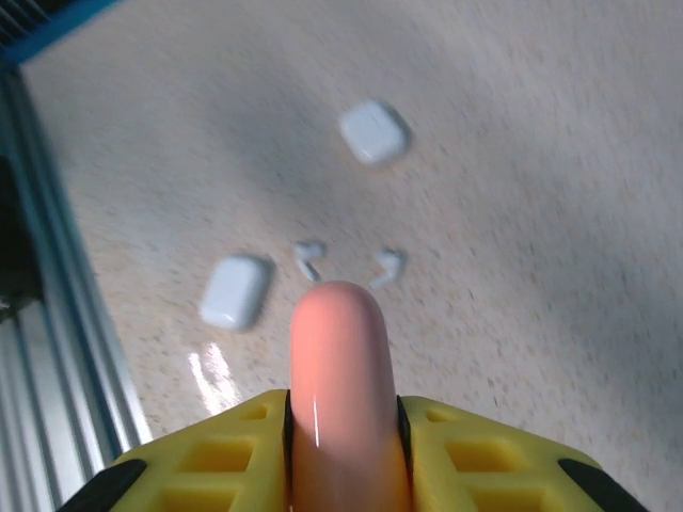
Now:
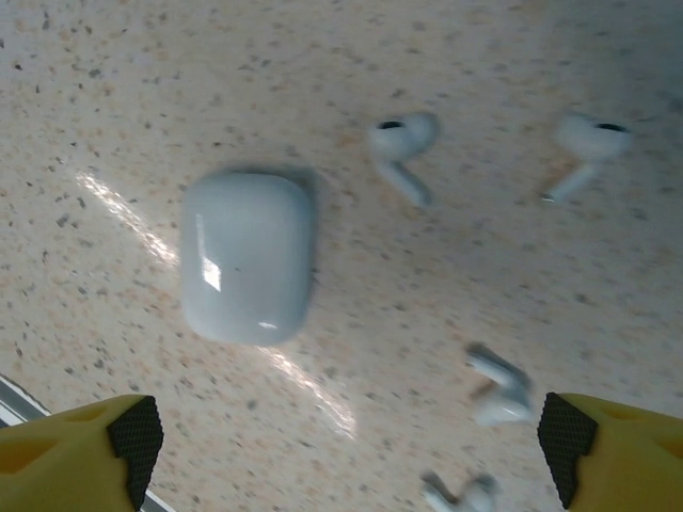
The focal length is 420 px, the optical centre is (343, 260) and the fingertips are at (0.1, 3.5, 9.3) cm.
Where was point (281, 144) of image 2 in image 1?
[263, 251]
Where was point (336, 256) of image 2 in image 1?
[274, 302]
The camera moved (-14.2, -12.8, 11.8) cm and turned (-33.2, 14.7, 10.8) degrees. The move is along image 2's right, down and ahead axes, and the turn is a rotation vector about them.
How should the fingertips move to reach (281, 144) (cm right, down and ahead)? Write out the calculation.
In image 1: (263, 251)
Lens distortion: small
With the camera's turn undone = (263, 251) rotated by (33.2, -14.7, -10.8) degrees = (81, -9)
Disparity in x = 81 - 281 = -200 px
Pixels from centre = 81 - 343 = -262 px
Depth = (focal length * move right - pixels from centre * move ahead) / disparity = (420 * (-14.2) - (-262) * 11.8) / (-200) = (-5964 - (-3091.6)) / (-200) = -2872.4 / (-200) = 14.4 cm
Right of the camera = (x - centre x) * depth / focal length = (281 - 343) * 14.4 / 420 = -2.1 cm
Down from the camera = (y - centre y) * depth / focal length = (144 - 260) * 14.4 / 420 = -4.0 cm
Offset = (right, down, depth) - fingertips = (-2.1, -4.0, 14.4) - (0.1, 3.5, 9.3) = (-2.2, -7.5, 5.1) cm
If I closed now, would that point be between the fingertips? no
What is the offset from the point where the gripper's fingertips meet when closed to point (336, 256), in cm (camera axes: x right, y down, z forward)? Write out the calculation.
In image 1: (274, 302)
Lens distortion: small
With the camera's turn undone = (274, 302) rotated by (33.2, -14.7, -10.8) degrees = (122, 62)
Disparity in x = 122 - 336 = -214 px
Pixels from centre = 122 - 343 = -221 px
Depth = (focal length * move right - pixels from centre * move ahead) / disparity = (420 * (-14.2) - (-221) * 11.8) / (-214) = (-5964 - (-2607.8)) / (-214) = -3356.2 / (-214) = 15.7 cm
Right of the camera = (x - centre x) * depth / focal length = (336 - 343) * 15.7 / 420 = -0.3 cm
Down from the camera = (y - centre y) * depth / focal length = (256 - 260) * 15.7 / 420 = -0.1 cm
Offset = (right, down, depth) - fingertips = (-0.3, -0.1, 15.7) - (0.1, 3.5, 9.3) = (-0.4, -3.6, 6.4) cm
If I closed now, would that point be between the fingertips? no
